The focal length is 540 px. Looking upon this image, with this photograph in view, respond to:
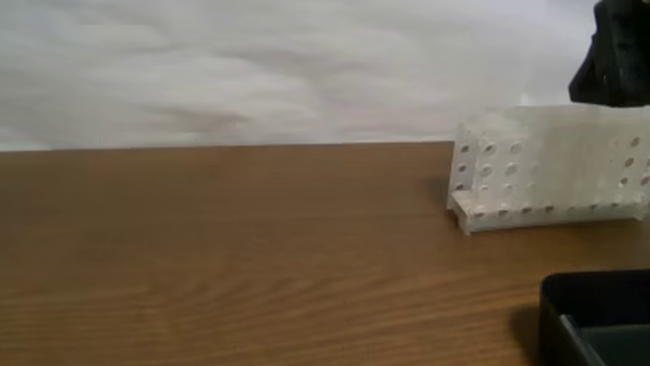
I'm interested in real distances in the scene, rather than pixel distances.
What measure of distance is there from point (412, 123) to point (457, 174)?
174 mm

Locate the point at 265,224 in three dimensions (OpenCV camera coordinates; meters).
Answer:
(-0.054, 0.038, 0.484)

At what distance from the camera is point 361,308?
0.380 meters

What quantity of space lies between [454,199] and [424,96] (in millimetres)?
180

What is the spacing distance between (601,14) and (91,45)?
0.478 meters

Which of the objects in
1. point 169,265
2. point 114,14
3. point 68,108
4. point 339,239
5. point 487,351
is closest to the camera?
point 487,351

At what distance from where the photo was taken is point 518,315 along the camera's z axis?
37.4 cm

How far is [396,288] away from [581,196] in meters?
0.204

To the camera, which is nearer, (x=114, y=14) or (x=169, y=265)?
(x=169, y=265)

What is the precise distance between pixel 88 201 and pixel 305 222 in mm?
214

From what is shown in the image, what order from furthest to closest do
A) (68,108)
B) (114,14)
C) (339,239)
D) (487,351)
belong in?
(68,108) → (114,14) → (339,239) → (487,351)

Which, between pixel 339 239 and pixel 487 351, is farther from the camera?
pixel 339 239

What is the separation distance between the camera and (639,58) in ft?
1.115

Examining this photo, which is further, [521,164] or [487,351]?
[521,164]

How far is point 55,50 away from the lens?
57.2cm

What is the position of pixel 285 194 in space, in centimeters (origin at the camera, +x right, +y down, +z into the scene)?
(-3.9, 1.2, 53.4)

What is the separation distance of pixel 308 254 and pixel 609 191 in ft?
0.909

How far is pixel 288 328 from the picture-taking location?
1.187 feet

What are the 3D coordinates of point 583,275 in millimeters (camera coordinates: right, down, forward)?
(171, 62, 349)

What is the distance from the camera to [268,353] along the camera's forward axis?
0.340 m

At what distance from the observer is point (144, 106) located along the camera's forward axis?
60.6cm

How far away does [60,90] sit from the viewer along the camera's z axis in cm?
59.1

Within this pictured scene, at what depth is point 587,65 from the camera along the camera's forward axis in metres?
0.391
